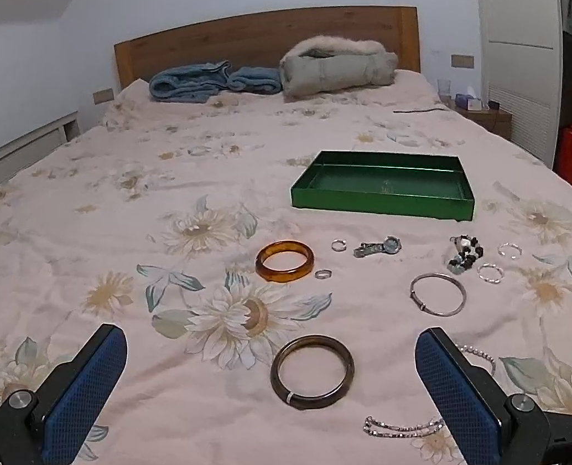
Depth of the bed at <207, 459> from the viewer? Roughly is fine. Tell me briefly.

0.22 metres.

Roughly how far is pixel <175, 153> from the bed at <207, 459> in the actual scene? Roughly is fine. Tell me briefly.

Straight line: 0.87 metres.

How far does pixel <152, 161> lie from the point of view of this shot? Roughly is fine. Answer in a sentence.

I'd estimate 0.91 metres.

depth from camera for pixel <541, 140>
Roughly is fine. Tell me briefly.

Roughly 1.31 metres.

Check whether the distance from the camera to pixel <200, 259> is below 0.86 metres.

Yes

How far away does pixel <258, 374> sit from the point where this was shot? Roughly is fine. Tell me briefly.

Roughly 0.29 metres from the viewpoint.

